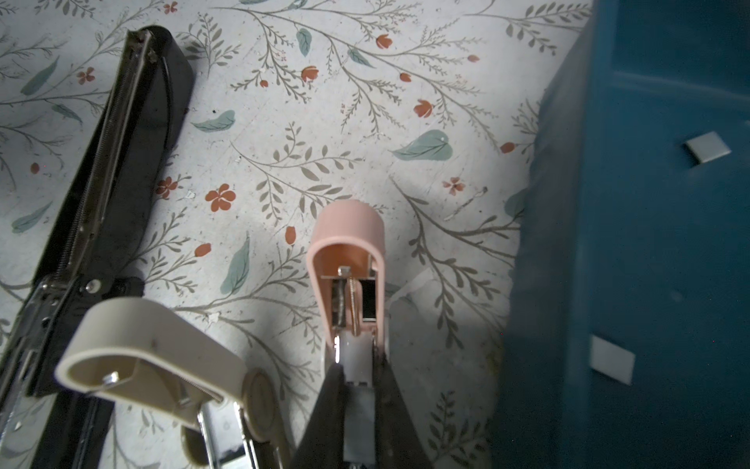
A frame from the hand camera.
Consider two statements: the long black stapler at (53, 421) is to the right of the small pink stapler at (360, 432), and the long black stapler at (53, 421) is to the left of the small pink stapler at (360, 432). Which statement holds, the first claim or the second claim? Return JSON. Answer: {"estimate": "the second claim"}
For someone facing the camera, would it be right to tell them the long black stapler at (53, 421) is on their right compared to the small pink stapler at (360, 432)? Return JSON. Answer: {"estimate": "yes"}
